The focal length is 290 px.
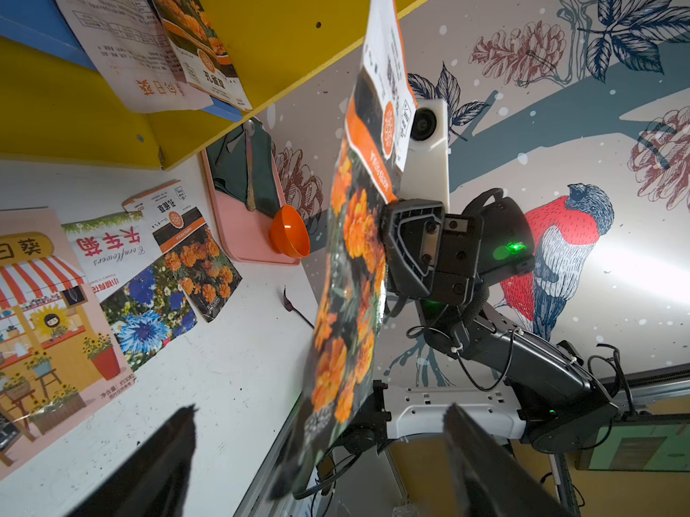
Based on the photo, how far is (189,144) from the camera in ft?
1.24

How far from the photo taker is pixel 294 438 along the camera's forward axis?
9.3 cm

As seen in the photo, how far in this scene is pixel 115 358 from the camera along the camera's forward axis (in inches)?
10.09

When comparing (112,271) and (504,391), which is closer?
(112,271)

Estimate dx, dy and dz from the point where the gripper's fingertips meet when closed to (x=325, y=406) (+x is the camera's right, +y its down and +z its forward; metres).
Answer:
(0.001, 0.004, 0.015)

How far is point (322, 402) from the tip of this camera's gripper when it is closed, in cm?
1.2

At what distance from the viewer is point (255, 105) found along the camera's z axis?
1.150ft

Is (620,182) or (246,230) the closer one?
(246,230)

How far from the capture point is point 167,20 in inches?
10.08

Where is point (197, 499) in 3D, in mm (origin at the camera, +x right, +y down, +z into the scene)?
(-155, 236, 295)

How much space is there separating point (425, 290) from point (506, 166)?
59.5cm

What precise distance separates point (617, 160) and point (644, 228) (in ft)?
0.46

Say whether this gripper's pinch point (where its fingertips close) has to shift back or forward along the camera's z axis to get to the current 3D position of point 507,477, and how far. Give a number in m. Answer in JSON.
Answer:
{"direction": "back", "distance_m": 0.025}

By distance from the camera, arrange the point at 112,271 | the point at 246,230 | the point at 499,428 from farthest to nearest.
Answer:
the point at 246,230
the point at 499,428
the point at 112,271

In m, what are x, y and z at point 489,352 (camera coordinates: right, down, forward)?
(0.153, 0.094, 0.330)

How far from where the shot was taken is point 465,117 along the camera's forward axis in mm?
671

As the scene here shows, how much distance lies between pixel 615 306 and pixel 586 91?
0.43m

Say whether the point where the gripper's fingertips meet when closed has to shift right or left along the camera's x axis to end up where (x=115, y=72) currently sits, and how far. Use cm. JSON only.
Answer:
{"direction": "left", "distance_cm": 14.6}

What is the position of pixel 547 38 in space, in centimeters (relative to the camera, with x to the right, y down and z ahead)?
(40.3, -41.5, 61.3)

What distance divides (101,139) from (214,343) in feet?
0.88

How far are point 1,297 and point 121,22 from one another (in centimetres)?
21.4

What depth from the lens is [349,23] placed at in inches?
12.22

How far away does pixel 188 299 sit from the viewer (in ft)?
1.19

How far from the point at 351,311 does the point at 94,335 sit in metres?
0.26

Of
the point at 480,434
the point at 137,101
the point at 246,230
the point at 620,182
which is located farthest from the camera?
the point at 620,182

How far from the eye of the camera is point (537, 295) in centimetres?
70.9
